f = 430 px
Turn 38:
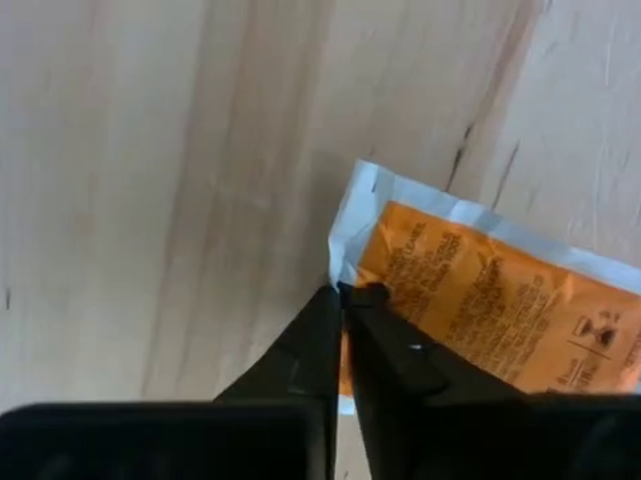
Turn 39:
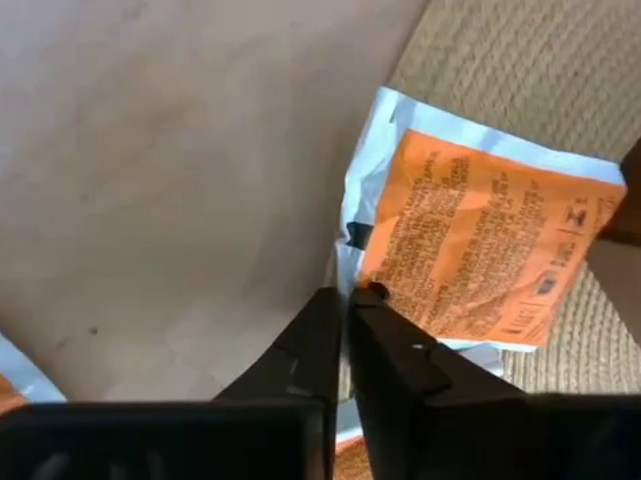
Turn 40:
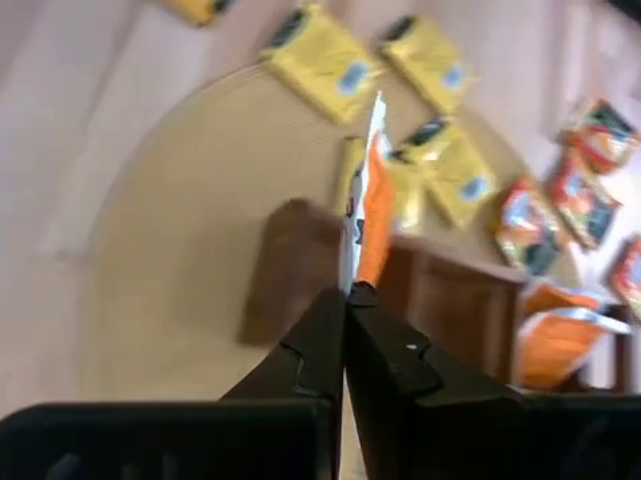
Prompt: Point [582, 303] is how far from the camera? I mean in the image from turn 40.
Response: Maybe 29.6 centimeters.

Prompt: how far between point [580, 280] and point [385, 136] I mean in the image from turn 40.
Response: Looks like 21.2 centimeters.

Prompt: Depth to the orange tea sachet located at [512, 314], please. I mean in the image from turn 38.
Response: About 9.9 centimeters from the camera.

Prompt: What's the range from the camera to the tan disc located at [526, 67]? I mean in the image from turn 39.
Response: 12.1 centimeters, roughly.

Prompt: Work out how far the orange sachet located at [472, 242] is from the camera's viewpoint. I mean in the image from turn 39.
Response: Roughly 11.7 centimeters from the viewpoint.

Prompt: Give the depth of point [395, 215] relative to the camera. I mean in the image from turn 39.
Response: 10.7 centimeters or so.

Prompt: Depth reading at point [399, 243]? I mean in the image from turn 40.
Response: It's roughly 25.6 centimeters from the lens.

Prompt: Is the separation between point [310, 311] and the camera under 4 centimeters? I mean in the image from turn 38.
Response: nope

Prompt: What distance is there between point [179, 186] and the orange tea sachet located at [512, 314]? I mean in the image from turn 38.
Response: Just about 8.0 centimeters.

